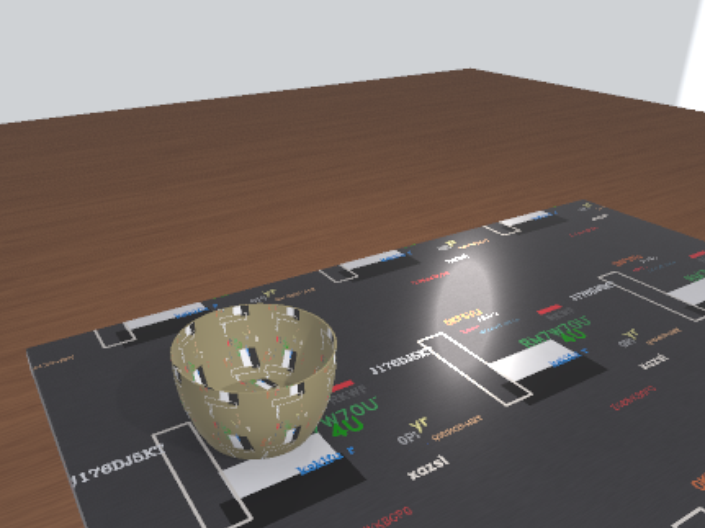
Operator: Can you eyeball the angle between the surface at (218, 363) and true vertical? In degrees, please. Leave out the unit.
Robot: 16
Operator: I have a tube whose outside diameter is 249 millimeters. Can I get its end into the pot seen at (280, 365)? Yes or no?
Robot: no
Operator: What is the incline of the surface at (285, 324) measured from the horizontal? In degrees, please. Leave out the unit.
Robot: 86
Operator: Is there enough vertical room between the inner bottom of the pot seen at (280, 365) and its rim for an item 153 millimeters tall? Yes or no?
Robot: no
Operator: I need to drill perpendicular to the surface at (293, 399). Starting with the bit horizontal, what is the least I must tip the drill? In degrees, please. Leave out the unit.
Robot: 3
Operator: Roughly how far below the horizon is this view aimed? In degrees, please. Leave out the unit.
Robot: 25
